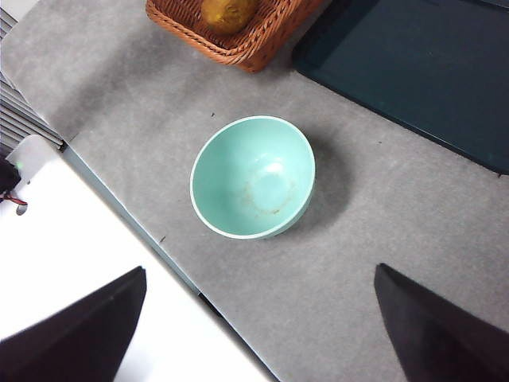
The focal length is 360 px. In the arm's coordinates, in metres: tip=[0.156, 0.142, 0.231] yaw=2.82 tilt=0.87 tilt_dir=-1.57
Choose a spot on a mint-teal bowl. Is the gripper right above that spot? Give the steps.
Mint-teal bowl: at (253, 170)
Spot straight below the gripper: (349, 326)
Error right in the picture ≈ -0.083 m
Error up in the picture ≈ 0.155 m
Picture right, in the arm's axes = (cos(yaw), sin(yaw)) = (cos(2.82), sin(2.82)) = (-0.949, 0.316)
Picture up, in the arm's axes = (-sin(yaw), cos(yaw)) = (-0.316, -0.949)
Move = error right · picture right + error up · picture up = -0.083 · (-0.949, 0.316) + 0.155 · (-0.316, -0.949) = (0.030, -0.173) m
Goal = tip + move = (0.156, 0.142) + (0.030, -0.173) = (0.186, -0.031) m
Distance to move = √(0.030² + (-0.173)²) = 0.176 m
Lined up (within 0.02 m)? 0.176 ≥ 0.02, so no
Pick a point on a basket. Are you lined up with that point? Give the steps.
Basket: at (248, 49)
Spot straight below the gripper: (349, 326)
Error right in the picture ≈ -0.067 m
Error up in the picture ≈ 0.263 m
Picture right, in the arm's axes = (cos(yaw), sin(yaw)) = (cos(2.82), sin(2.82)) = (-0.949, 0.316)
Picture up, in the arm's axes = (-sin(yaw), cos(yaw)) = (-0.316, -0.949)
Move = error right · picture right + error up · picture up = -0.067 · (-0.949, 0.316) + 0.263 · (-0.316, -0.949) = (-0.020, -0.271) m
Goal = tip + move = (0.156, 0.142) + (-0.020, -0.271) = (0.136, -0.129) m
Distance to move = √((-0.020)² + (-0.271)²) = 0.272 m
Lined up (within 0.02 m)? 0.272 ≥ 0.02, so no
